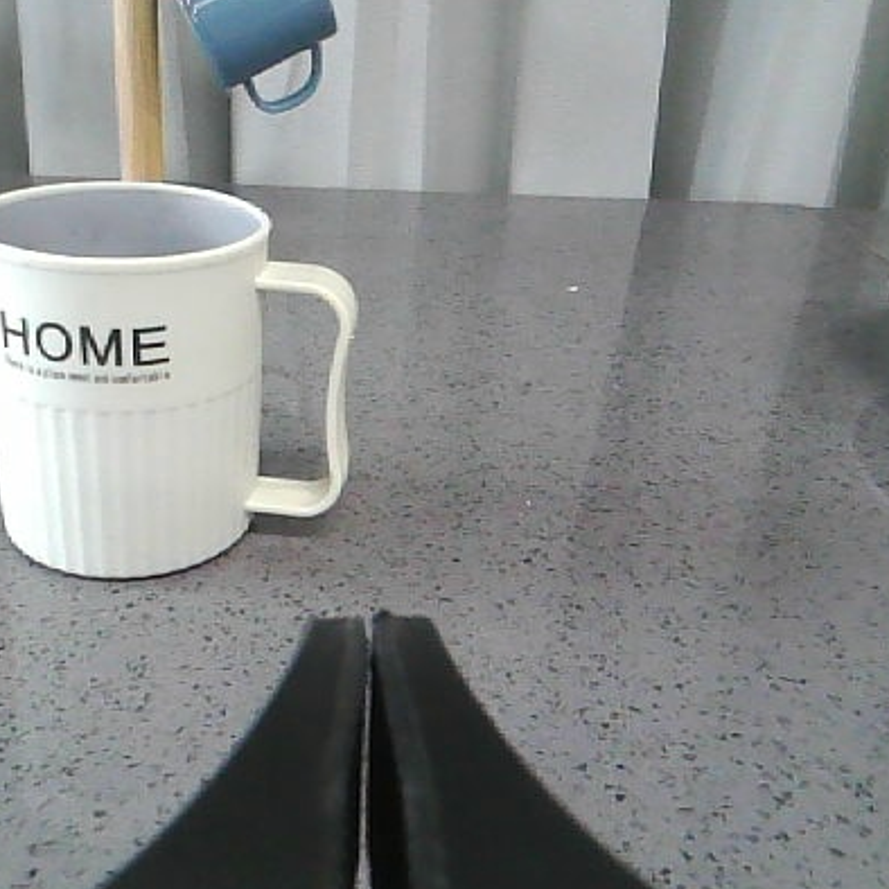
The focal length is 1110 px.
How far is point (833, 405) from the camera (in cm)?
46.0
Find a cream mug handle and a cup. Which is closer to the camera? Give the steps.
Cream mug handle: pixel (274, 495), depth ≈ 34.2 cm
Cup: pixel (113, 287), depth ≈ 27.7 cm
Depths: 27.7 < 34.2
Answer: cup
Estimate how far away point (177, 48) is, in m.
0.704
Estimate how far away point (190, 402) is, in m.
0.300
